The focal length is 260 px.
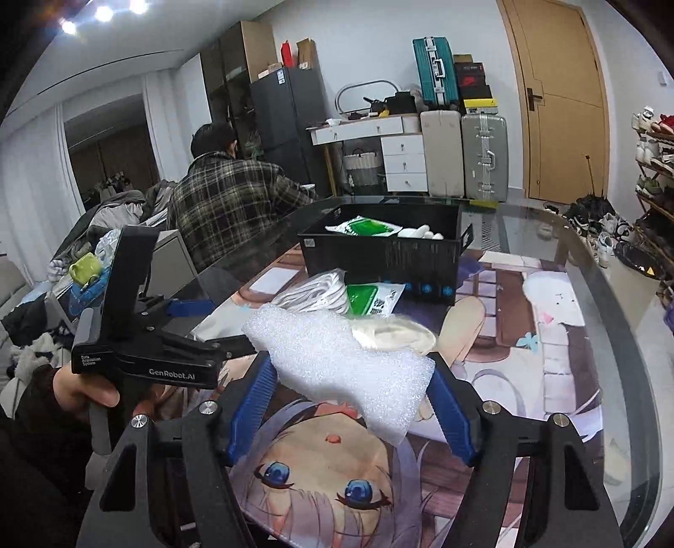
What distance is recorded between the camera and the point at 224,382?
21.7 centimetres

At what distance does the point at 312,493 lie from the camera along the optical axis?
0.420ft

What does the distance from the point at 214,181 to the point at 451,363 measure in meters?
0.919

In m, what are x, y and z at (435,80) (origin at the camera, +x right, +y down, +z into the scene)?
(0.626, -1.546, 1.337)

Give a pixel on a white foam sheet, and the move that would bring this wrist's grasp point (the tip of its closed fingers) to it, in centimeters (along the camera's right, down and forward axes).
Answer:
(341,363), offset (-0.4, -0.8, -2.6)

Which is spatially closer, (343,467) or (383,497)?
(383,497)

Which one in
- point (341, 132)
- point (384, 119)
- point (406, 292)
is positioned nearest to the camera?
point (406, 292)

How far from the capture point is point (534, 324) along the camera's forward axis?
21.1 centimetres

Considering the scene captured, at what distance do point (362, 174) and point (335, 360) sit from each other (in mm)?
2288

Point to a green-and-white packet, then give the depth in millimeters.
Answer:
[375,295], 264 millimeters

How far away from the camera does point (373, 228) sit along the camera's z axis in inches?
13.07

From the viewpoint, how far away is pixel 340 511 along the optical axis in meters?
0.116

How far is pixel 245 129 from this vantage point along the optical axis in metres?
2.335

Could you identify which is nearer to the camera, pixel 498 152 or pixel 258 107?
pixel 498 152

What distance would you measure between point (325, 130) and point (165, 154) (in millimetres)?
2396

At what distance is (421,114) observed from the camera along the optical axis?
1535mm

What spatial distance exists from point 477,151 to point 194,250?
1849mm

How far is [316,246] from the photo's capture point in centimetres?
28.8

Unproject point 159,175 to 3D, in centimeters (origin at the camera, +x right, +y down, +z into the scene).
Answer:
(-254.9, -155.8, 250.8)
